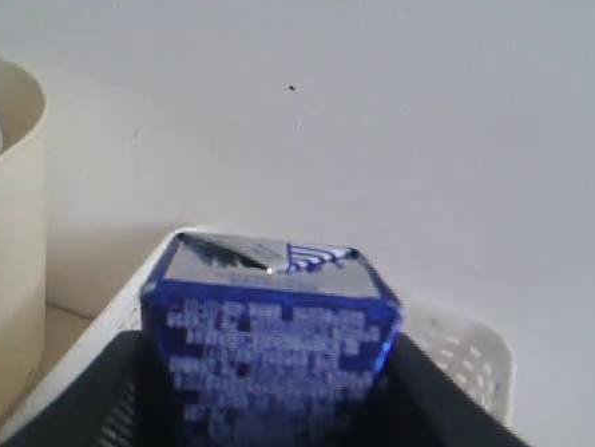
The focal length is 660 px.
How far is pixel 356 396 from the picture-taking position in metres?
0.099

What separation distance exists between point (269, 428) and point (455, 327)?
0.183m

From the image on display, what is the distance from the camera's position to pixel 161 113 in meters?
0.262

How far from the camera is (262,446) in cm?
9.3

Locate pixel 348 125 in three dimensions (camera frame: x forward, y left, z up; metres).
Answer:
(0.242, -0.019, 0.036)

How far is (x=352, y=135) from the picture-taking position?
0.244 m

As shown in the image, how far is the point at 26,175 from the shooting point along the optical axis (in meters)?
0.230

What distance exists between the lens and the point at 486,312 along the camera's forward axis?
0.270m

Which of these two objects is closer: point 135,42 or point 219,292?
point 219,292

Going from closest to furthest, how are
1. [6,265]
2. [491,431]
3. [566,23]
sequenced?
[491,431], [566,23], [6,265]

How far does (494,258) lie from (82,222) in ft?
0.604

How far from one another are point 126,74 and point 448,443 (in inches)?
8.42

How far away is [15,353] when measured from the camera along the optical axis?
277mm

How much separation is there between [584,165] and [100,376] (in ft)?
0.605

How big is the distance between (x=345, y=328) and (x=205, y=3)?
170 millimetres

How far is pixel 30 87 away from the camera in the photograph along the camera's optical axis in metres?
0.259

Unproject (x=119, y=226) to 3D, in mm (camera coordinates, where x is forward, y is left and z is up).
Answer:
(303, 83, -2)

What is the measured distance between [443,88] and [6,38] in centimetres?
17.6

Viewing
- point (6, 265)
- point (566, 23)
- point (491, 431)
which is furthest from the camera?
point (6, 265)

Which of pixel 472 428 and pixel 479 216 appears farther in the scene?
pixel 479 216

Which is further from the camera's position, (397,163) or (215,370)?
(397,163)

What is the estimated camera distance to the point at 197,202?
282mm

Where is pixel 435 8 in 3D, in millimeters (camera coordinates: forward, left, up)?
(212, -44, 69)
